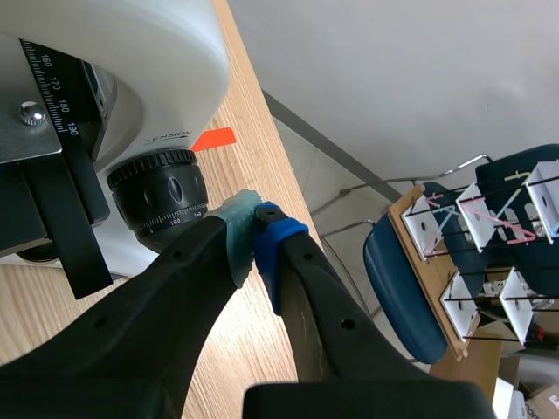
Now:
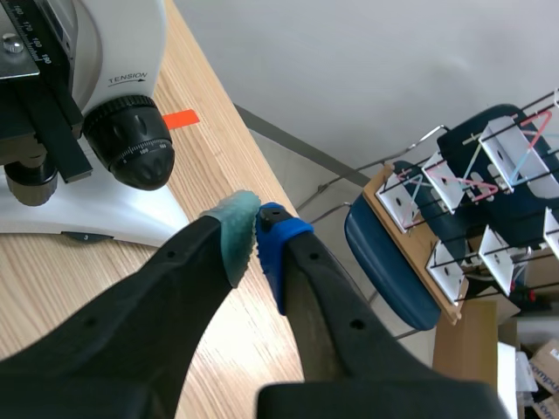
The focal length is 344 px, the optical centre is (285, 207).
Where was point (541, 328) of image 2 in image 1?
[544, 370]
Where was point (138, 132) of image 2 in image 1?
[171, 198]
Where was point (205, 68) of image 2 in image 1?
[251, 81]
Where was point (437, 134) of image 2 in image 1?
[477, 163]
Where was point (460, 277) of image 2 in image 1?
[473, 312]
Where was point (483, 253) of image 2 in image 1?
[504, 298]
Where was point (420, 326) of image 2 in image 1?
[423, 359]
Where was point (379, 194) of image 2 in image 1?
[405, 216]
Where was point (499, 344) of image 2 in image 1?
[497, 379]
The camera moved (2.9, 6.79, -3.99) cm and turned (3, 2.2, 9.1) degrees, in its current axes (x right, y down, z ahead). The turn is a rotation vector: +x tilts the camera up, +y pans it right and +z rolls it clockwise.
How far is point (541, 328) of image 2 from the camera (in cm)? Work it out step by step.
In image 1: (544, 370)
Lens distortion: small
Corrected for the turn = (544, 370) rotated by (-3, -2.2, -9.1) degrees = (553, 345)
Parallax in y = 345 − 328 = 17 px
Pixels from centre = 345 − 207 = 138 px
Depth = (focal length × move down − pixels from centre × move ahead) / parallax = (344 × 6.79 − 138 × (-3.99)) / 17 = (2335.76 − (-550.62)) / 17 = 2886.38 / 17 = 169.8 cm
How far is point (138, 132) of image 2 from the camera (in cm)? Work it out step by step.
In image 1: (171, 198)
Lens distortion: small
Corrected for the turn = (171, 198) rotated by (-3, -2.2, -9.1) degrees = (157, 235)
Parallax in y = 235 − 132 = 103 px
Pixels from centre = 235 − 207 = 28 px
Depth = (focal length × move down − pixels from centre × move ahead) / parallax = (344 × 6.79 − 28 × (-3.99)) / 103 = (2335.76 − (-111.72)) / 103 = 2447.48 / 103 = 23.8 cm
